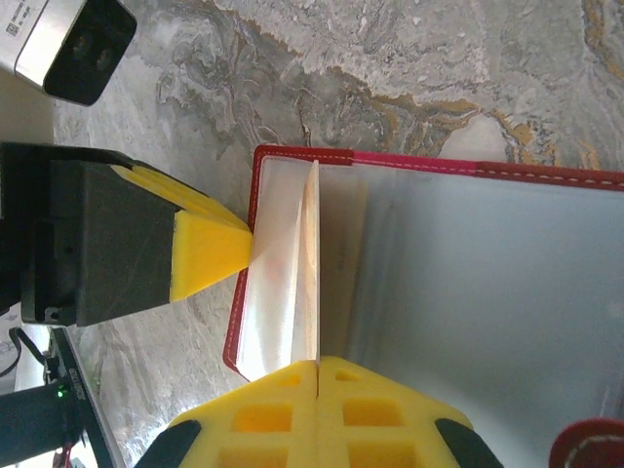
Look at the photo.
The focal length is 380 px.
- Okay, the tabletop at (x=439, y=58) versus pixel (x=214, y=322): which one's closer to the camera? Reply in plain English.
- It's the tabletop at (x=439, y=58).
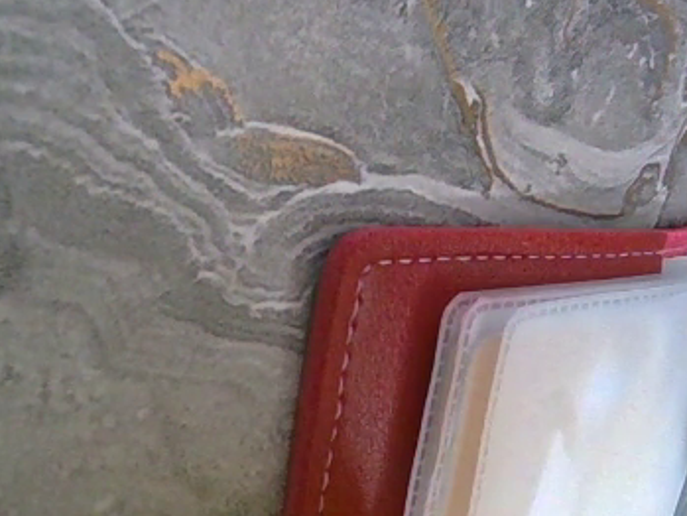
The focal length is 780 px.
- Okay, pixel (x=654, y=89) versus pixel (x=243, y=160): which one's closer to the camera? Reply in plain English.
- It's pixel (x=243, y=160).
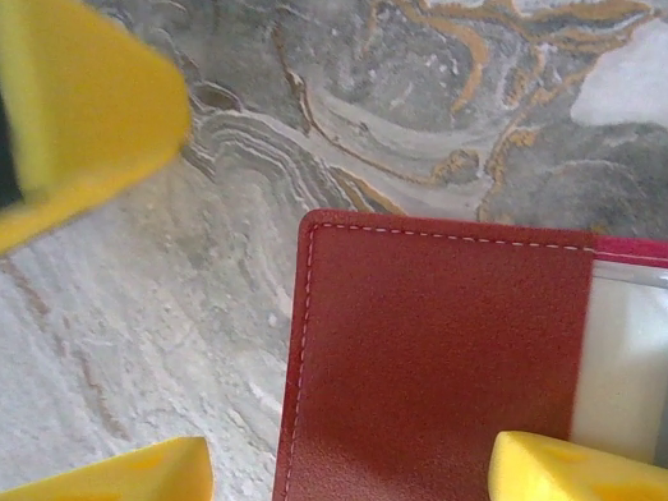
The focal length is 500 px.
- Okay, the red card holder at (x=438, y=398) versus pixel (x=203, y=430): which one's closer to the camera? Reply in plain English.
- It's the red card holder at (x=438, y=398).
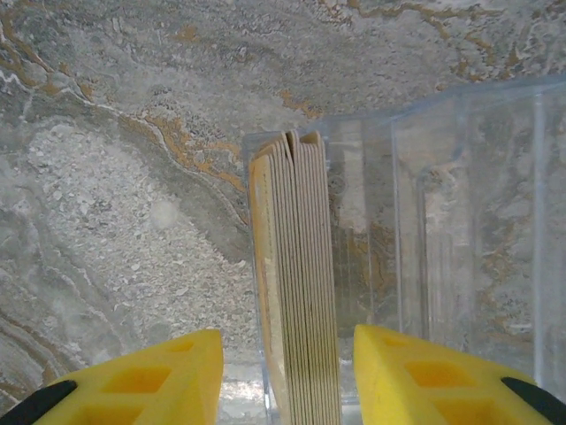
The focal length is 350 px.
- Okay, pixel (x=118, y=245) versus pixel (x=266, y=165): which one's closer to the camera? Reply in plain English.
- It's pixel (x=266, y=165).
